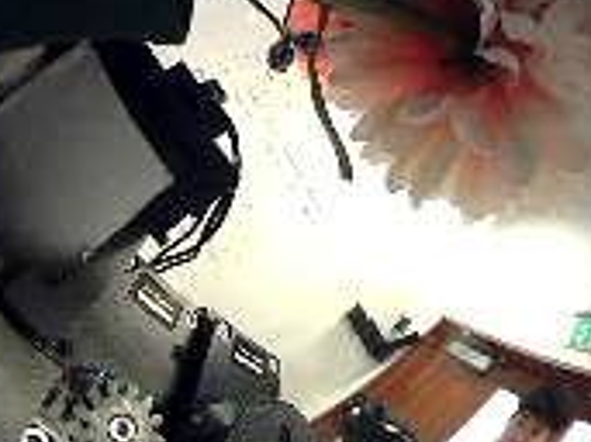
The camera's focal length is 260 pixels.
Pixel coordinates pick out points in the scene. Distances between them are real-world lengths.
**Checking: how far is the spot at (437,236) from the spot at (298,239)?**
Between the spot at (437,236) and the spot at (298,239), the distance is 3.1 feet.

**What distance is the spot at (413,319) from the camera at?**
Seen from the camera, the spot at (413,319) lies at a depth of 5.4 feet.

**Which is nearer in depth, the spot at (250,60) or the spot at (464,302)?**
Comparing the spot at (250,60) and the spot at (464,302), the smaller distance from the camera belongs to the spot at (250,60).

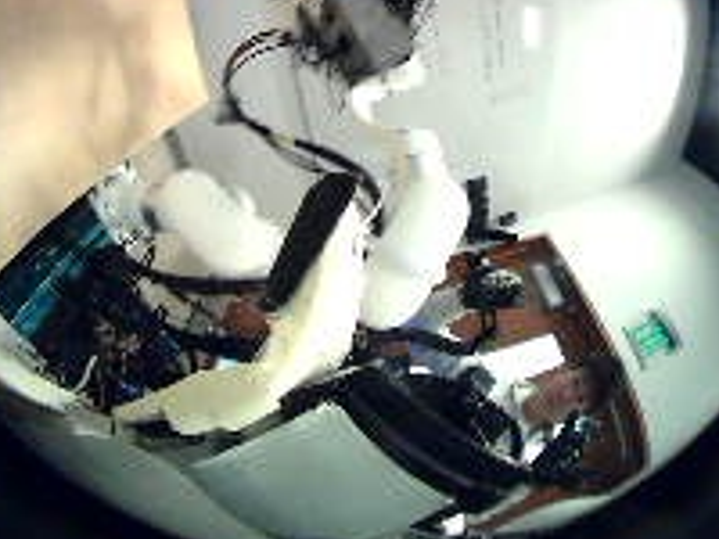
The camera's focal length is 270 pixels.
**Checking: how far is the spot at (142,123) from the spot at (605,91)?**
Between the spot at (142,123) and the spot at (605,91), the distance is 6.2 feet.

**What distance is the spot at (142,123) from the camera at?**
Seen from the camera, the spot at (142,123) lies at a depth of 1.5 feet.

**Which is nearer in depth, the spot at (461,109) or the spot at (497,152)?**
Comparing the spot at (461,109) and the spot at (497,152), the smaller distance from the camera belongs to the spot at (461,109).

